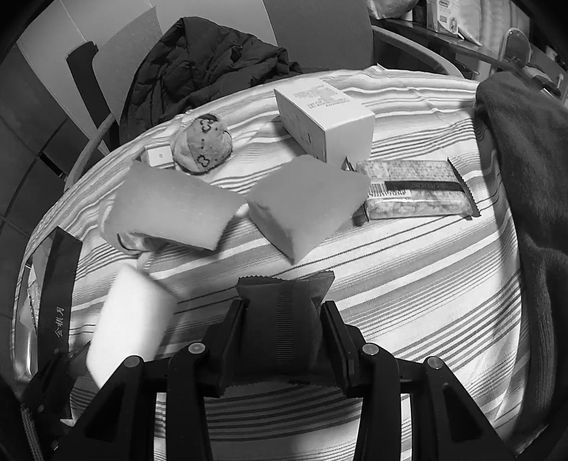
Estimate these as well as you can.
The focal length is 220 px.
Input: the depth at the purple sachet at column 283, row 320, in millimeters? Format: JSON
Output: {"result_mm": 96}
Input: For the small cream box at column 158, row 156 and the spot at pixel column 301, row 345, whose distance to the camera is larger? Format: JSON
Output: {"result": "small cream box at column 158, row 156"}
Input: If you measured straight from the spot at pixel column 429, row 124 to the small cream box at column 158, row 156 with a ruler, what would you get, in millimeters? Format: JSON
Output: {"result_mm": 312}
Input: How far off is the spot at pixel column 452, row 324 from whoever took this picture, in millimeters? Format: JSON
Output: {"result_mm": 108}
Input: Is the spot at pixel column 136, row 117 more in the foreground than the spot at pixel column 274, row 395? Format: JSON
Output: {"result": false}
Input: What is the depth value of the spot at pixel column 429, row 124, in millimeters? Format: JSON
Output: {"result_mm": 203}
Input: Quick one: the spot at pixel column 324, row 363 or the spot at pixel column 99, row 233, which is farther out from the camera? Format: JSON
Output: {"result": "spot at pixel column 99, row 233"}
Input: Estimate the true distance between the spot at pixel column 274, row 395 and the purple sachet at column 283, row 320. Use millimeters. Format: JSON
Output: {"result_mm": 64}
